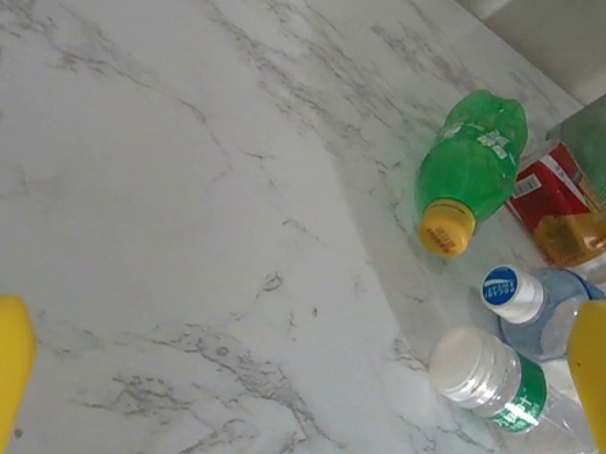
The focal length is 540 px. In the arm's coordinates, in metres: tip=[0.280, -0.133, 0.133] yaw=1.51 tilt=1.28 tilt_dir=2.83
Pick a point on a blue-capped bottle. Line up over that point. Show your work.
Blue-capped bottle: at (538, 304)
Going straight down, the gripper lands at: (59, 433)
Offset right in the picture ≈ 0.241 m
Offset up in the picture ≈ 0.096 m
Picture right, in the arm's axes = (cos(yaw), sin(yaw)) = (cos(1.51), sin(1.51)) = (0.061, 0.998)
Picture up, in the arm's axes = (-sin(yaw), cos(yaw)) = (-0.998, 0.061)
Move = offset right * picture right + offset up * picture up = 0.241 * (0.061, 0.998) + 0.096 * (-0.998, 0.061) = (-0.081, 0.246) m
Goal = tip + move = (0.280, -0.133) + (-0.081, 0.246) = (0.199, 0.113) m
Length of the move = sqrt((-0.081)^2 + 0.246^2) = 0.259 m
Already lined up (within 0.02 m)? 0.259 >= 0.02, so no
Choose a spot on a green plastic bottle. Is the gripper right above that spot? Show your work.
Green plastic bottle: at (465, 181)
Going straight down, the gripper lands at: (59, 433)
Offset right in the picture ≈ 0.191 m
Offset up in the picture ≈ 0.164 m
Picture right, in the arm's axes = (cos(yaw), sin(yaw)) = (cos(1.51), sin(1.51)) = (0.061, 0.998)
Picture up, in the arm's axes = (-sin(yaw), cos(yaw)) = (-0.998, 0.061)
Move = offset right * picture right + offset up * picture up = 0.191 * (0.061, 0.998) + 0.164 * (-0.998, 0.061) = (-0.152, 0.201) m
Goal = tip + move = (0.280, -0.133) + (-0.152, 0.201) = (0.128, 0.068) m
Length of the move = sqrt((-0.152)^2 + 0.201^2) = 0.252 m
Lined up (within 0.02 m)? 0.252 >= 0.02, so no
